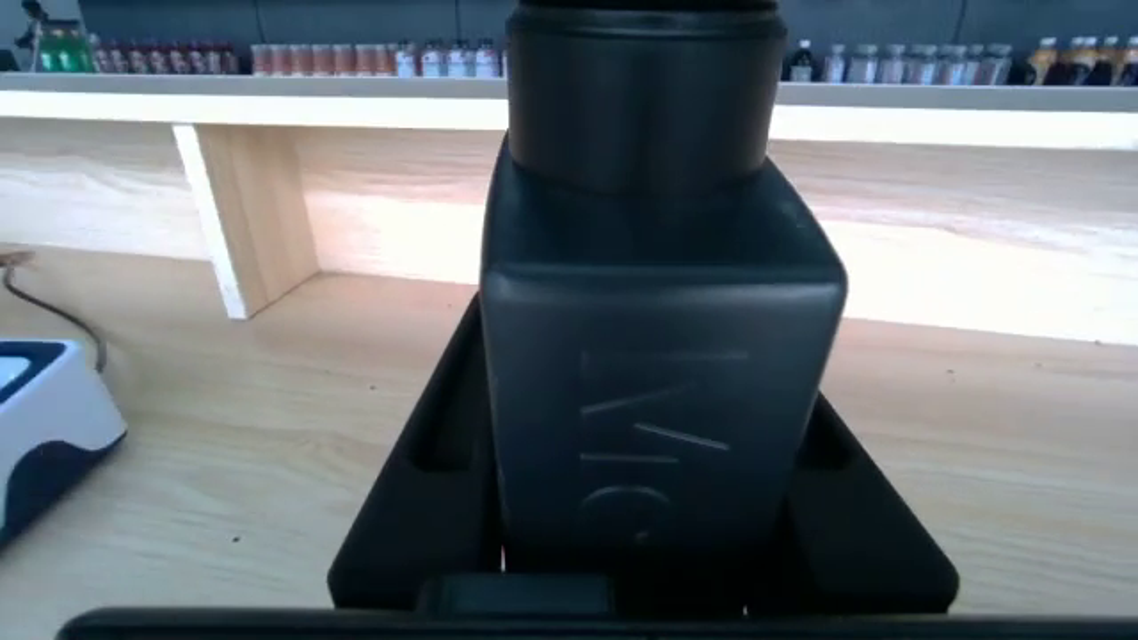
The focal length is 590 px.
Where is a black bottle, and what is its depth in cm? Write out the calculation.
Position in the image: (665, 276)
Endpoints: (482, 288), (845, 288)
Size in the image = 845 - 482 = 363 px
Real size ≈ 3.6 cm
Depth = focal length · real size / size in the image = 590 · 3.6 / 363 = 5.9 cm
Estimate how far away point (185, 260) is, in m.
0.589
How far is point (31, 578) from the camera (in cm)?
25.1
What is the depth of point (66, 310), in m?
0.490
